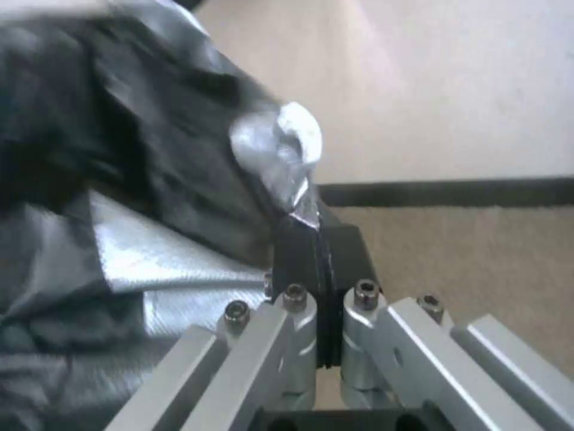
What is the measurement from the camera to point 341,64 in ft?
1.494

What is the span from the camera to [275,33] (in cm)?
44.1

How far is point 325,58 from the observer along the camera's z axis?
0.453 m

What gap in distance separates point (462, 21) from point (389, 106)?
0.136 metres

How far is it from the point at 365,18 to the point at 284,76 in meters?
0.145

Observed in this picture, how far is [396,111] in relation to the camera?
0.496 m

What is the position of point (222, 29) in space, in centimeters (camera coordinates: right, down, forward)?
(-10.4, -21.7, 44.9)

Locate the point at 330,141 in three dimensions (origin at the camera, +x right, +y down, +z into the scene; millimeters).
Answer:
(82, -109, 571)

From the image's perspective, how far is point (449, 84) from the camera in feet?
1.464

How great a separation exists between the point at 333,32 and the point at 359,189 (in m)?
0.290

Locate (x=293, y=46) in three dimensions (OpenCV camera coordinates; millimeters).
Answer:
(6, -197, 451)

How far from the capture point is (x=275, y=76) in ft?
1.617

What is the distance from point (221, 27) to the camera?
44.6 cm

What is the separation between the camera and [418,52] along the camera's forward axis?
0.421 m

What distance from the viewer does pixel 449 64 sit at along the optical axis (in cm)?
42.6
